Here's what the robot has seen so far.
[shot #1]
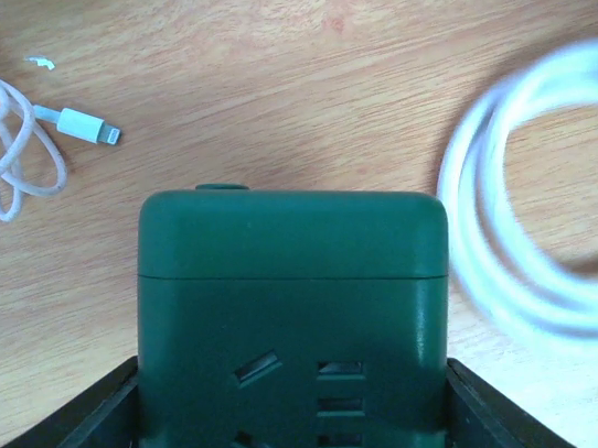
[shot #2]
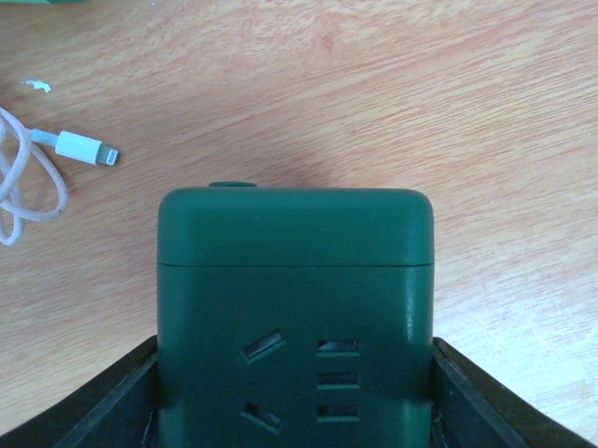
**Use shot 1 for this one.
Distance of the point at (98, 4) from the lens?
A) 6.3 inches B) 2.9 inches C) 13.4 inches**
A) 6.3 inches

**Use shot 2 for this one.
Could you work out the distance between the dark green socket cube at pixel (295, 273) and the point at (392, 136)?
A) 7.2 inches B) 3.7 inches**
B) 3.7 inches

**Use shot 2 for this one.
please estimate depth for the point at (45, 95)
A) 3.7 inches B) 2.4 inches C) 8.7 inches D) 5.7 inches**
D) 5.7 inches

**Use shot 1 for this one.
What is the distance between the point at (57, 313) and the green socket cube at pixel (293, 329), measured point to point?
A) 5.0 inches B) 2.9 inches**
A) 5.0 inches

